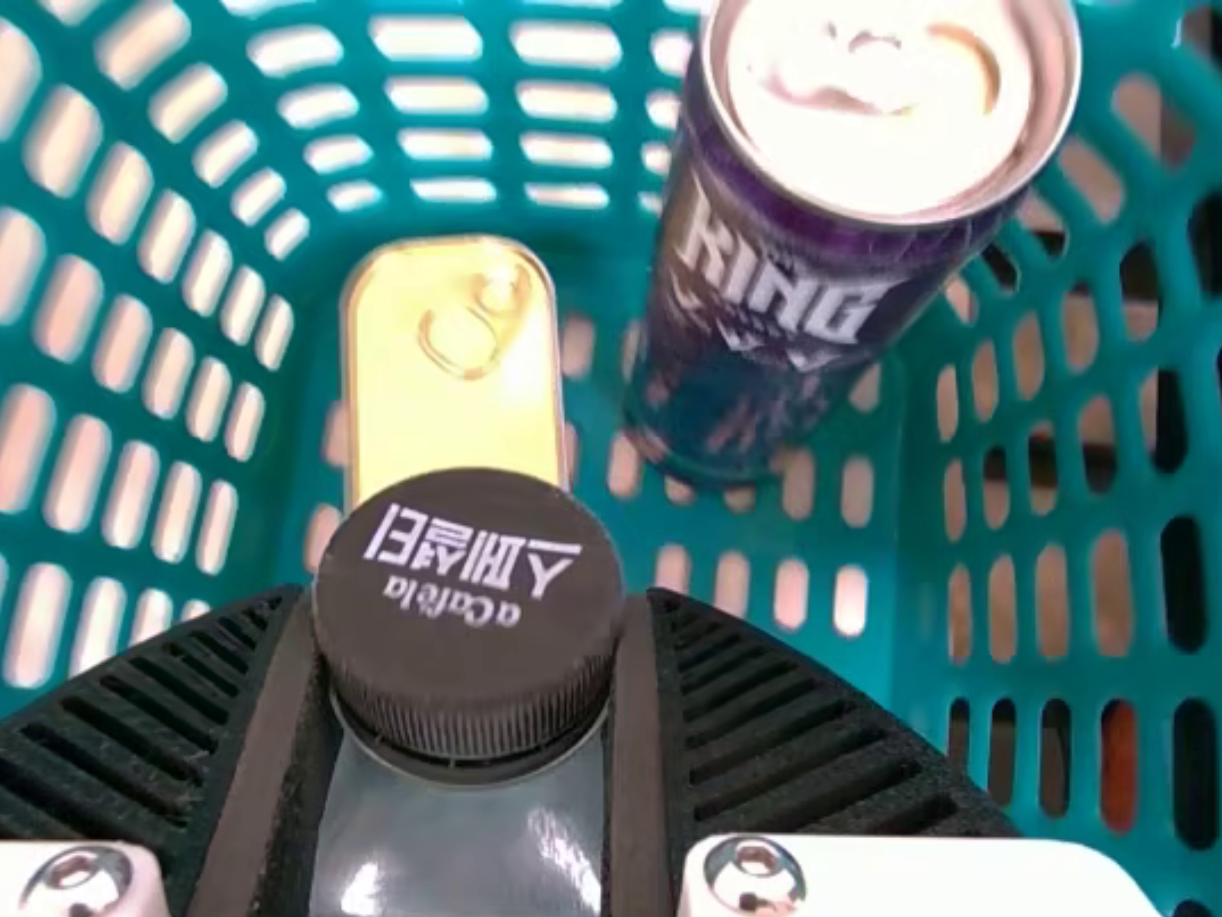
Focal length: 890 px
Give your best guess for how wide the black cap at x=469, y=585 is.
3.7 centimetres.

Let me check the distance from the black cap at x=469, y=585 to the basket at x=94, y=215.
13.7 centimetres.

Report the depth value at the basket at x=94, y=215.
18.8 centimetres.

